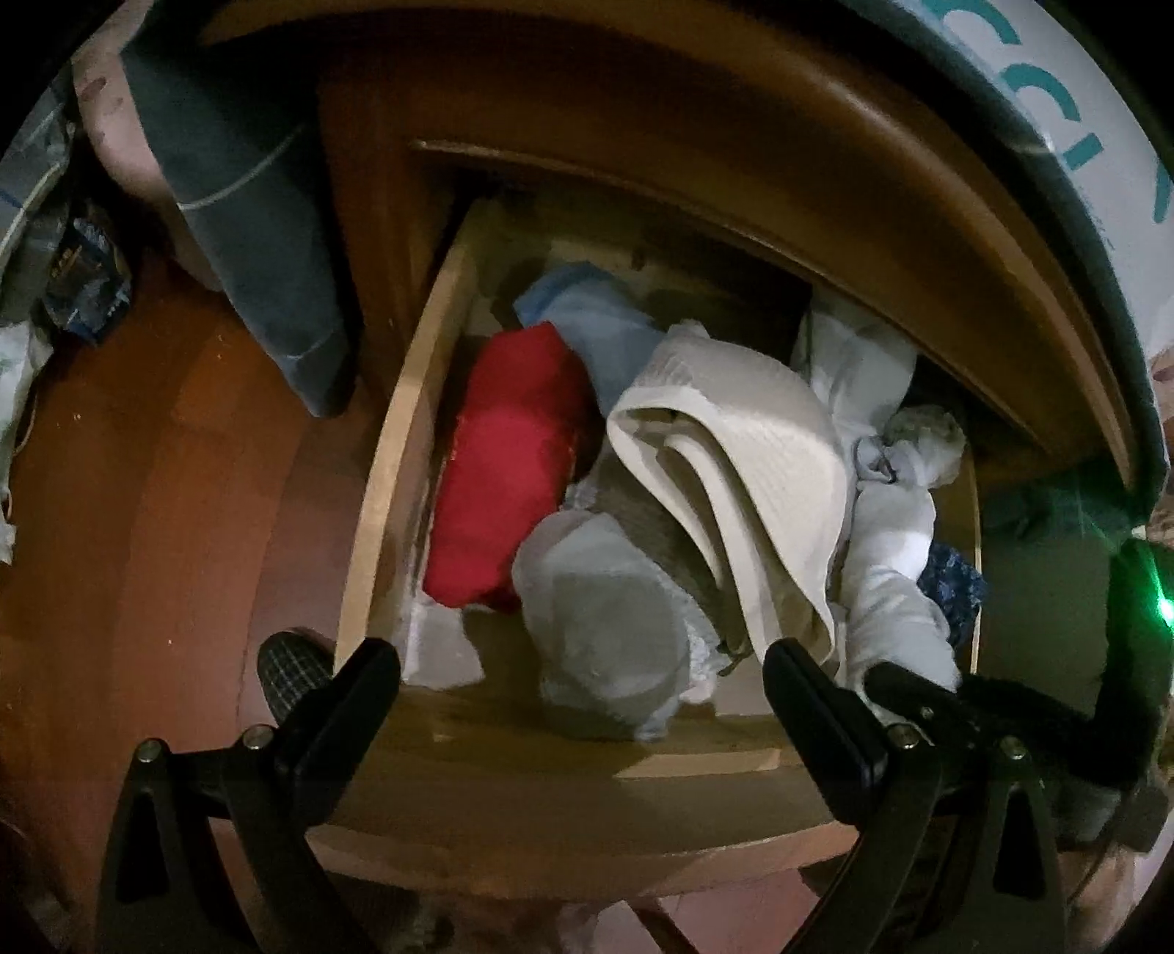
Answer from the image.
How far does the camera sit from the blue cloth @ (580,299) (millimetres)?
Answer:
roughly 219 mm
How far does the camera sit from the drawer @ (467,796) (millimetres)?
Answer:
roughly 113 mm
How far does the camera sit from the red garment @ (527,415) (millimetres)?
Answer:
roughly 181 mm
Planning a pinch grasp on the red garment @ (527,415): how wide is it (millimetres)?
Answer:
roughly 53 mm
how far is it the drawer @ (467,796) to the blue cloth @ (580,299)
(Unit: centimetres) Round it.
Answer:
roughly 23 cm
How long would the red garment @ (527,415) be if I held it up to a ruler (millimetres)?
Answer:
roughly 123 mm
